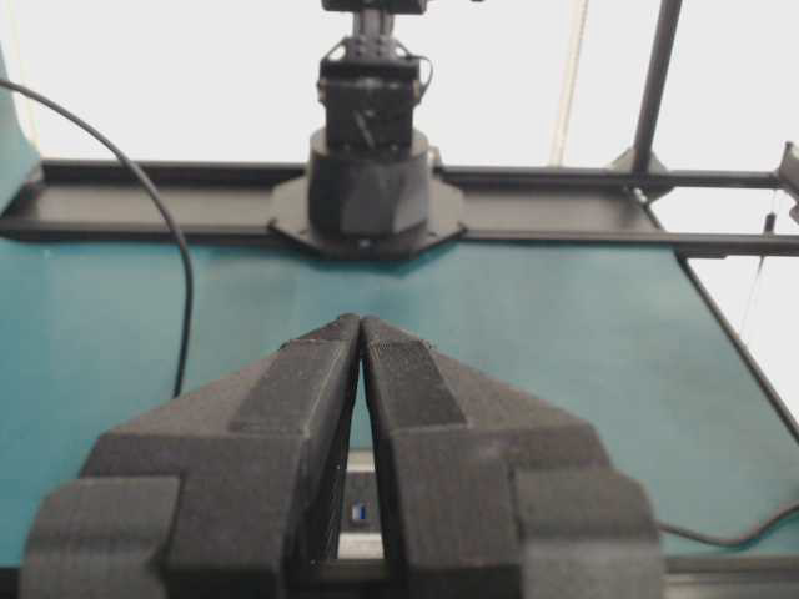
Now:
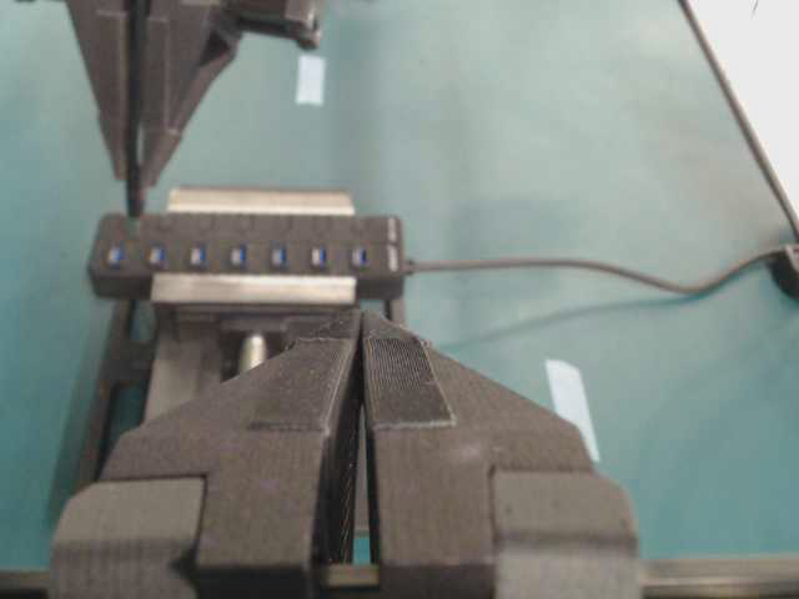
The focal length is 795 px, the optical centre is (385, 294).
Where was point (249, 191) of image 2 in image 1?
hidden
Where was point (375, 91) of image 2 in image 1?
hidden
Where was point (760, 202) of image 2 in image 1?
[788, 454]
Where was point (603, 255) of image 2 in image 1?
hidden
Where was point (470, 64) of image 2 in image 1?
[496, 331]
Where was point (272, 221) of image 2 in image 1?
hidden
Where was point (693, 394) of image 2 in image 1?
out of view
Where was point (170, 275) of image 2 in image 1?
hidden
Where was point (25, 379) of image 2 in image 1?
out of view
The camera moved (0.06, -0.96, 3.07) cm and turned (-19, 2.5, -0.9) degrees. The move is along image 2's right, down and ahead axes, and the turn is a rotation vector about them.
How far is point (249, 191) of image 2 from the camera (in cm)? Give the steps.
In image 1: hidden, so can't triangulate
Depth ≈ 45.1 cm
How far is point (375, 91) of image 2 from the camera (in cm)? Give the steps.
In image 1: hidden, so can't triangulate
Depth ≈ 58.9 cm
